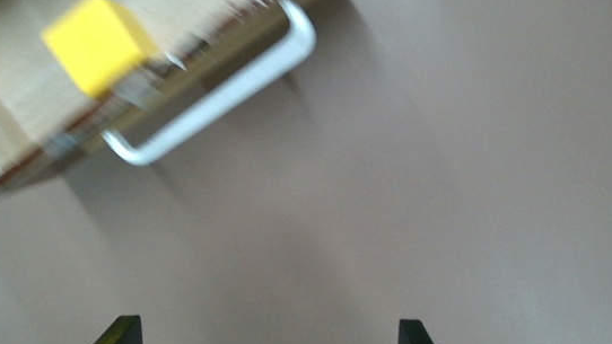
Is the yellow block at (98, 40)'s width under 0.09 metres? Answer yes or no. yes
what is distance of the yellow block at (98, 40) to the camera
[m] around 0.287 metres
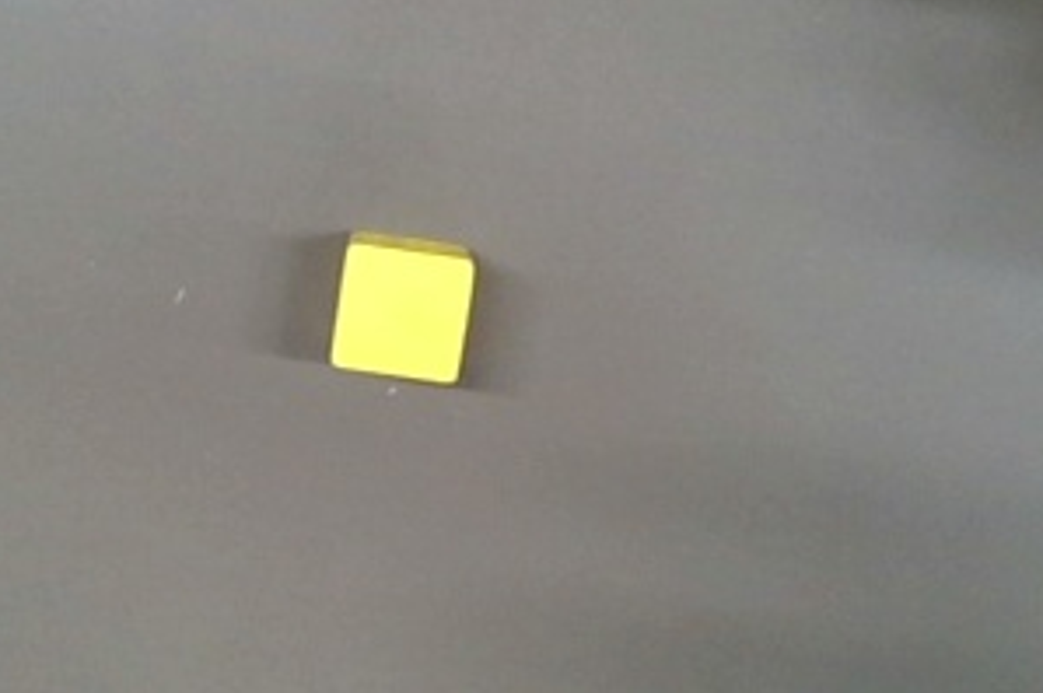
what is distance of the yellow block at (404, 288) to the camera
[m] around 0.524 metres
